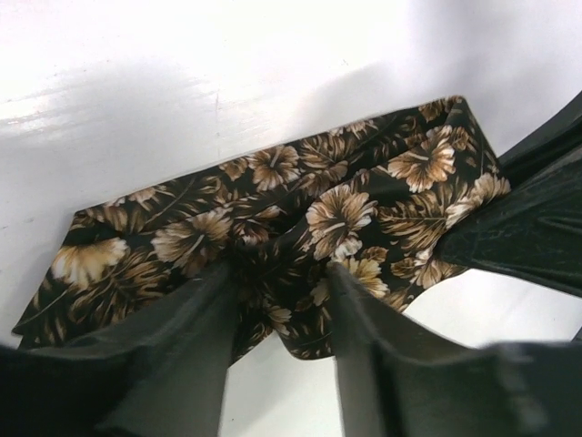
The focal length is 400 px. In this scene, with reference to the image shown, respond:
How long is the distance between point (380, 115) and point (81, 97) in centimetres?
13.5

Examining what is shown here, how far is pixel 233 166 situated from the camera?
149 millimetres

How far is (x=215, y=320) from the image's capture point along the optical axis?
0.355 ft

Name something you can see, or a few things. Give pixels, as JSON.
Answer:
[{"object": "tie", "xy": [303, 209]}]

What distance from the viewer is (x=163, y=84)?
134 mm

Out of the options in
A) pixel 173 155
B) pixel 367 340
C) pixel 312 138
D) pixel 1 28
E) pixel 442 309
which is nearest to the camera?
pixel 367 340

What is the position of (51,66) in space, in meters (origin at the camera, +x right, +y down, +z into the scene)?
(-0.070, -0.044, 0.114)

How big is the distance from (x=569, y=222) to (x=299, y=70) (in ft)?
0.383

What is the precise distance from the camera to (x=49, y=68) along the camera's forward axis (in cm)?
11.4

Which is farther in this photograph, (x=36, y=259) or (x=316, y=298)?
(x=316, y=298)

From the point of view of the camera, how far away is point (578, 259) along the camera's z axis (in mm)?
139

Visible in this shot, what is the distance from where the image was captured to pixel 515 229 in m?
0.138

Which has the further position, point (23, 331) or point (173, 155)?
point (173, 155)

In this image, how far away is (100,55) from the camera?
0.400 ft

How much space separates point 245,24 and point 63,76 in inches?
2.67

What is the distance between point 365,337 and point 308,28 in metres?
0.137

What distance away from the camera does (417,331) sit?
0.265 ft

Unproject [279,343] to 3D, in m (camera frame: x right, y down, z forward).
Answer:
(-0.005, 0.055, 0.174)
